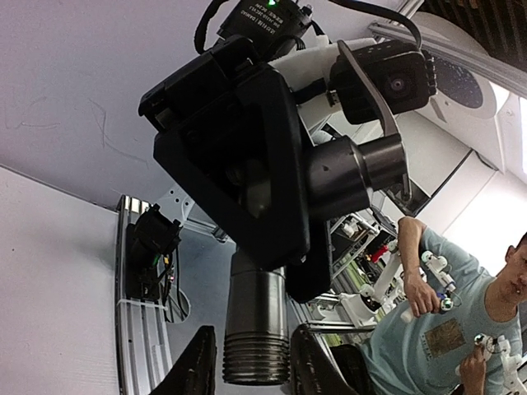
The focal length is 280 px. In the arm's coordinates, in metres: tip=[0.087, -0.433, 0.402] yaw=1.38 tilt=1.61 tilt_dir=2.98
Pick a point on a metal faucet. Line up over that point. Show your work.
Metal faucet: pixel (345, 169)
Spot straight below the gripper: (257, 334)
Error right in the picture ≈ -0.009 m (measured in the arm's xy plane; from this camera angle, the point appears right of the landing spot)
Error up in the picture ≈ 0.018 m
Picture right, in the arm's axes = (cos(yaw), sin(yaw)) = (cos(1.38), sin(1.38)) = (0.190, 0.982)
Picture up, in the arm's axes = (-sin(yaw), cos(yaw)) = (-0.982, 0.190)
Move = error right × picture right + error up × picture up = -0.009 × (0.190, 0.982) + 0.018 × (-0.982, 0.190) = (-0.019, -0.005) m
Target = tip + move = (0.087, -0.433) + (-0.019, -0.005) = (0.068, -0.438) m
Distance to move = √((-0.019)² + (-0.005)²) = 0.01965 m
Lined up to begin with (within 0.02 m)? 0.01965 < 0.02, so yes
